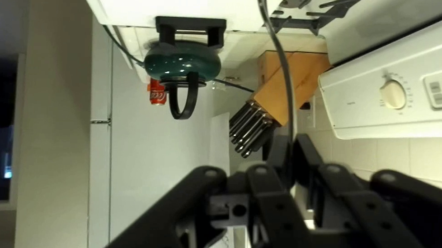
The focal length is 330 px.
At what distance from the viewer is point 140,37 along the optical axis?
0.846m

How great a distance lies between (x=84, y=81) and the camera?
227.0cm

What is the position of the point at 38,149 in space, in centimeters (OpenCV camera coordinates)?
(-117.1, 16.3, 217.7)

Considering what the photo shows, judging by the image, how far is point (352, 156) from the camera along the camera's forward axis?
3.020 feet

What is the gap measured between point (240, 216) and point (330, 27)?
0.737m

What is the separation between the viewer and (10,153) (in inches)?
188.60

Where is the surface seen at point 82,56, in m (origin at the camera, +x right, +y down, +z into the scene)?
(-0.940, -0.466, 2.282)

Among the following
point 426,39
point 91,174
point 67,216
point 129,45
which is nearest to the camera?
point 426,39

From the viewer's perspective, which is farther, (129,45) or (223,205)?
(129,45)

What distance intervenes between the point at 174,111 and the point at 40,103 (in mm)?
1625

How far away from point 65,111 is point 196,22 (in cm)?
187.9

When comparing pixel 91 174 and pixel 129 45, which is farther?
pixel 91 174

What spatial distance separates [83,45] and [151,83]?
4.102 ft

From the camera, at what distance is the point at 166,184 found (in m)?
1.521

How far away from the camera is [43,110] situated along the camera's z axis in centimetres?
220.8

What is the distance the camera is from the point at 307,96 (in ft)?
3.142

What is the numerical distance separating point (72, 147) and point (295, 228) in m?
2.353

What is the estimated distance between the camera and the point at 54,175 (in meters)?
2.177

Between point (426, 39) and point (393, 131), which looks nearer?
point (426, 39)

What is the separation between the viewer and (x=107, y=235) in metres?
1.459

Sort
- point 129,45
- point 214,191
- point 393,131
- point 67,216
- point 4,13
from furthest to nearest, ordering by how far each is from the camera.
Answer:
point 4,13, point 67,216, point 129,45, point 393,131, point 214,191

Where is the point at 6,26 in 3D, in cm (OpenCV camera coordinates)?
(-214.9, -98.7, 338.1)

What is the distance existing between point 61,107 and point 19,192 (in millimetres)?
582
